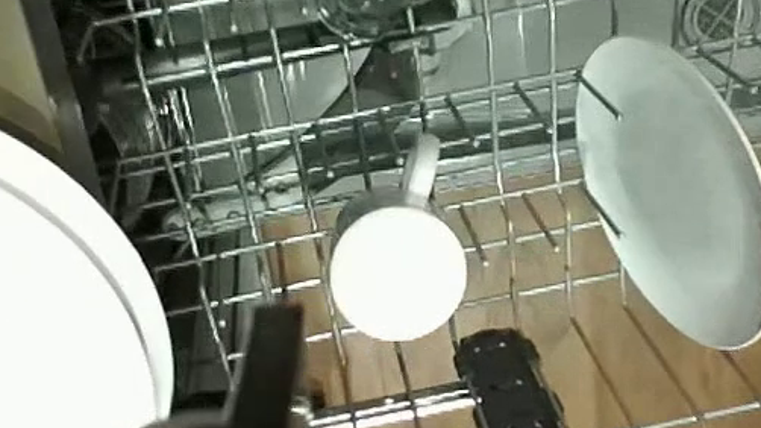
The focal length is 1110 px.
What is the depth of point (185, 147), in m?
0.696
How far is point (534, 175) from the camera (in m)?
0.789
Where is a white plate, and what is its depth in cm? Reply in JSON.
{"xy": [679, 191], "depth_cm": 66.4}
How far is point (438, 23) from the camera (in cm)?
69.8
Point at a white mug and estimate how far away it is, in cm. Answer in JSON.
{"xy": [397, 272], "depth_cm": 65.8}
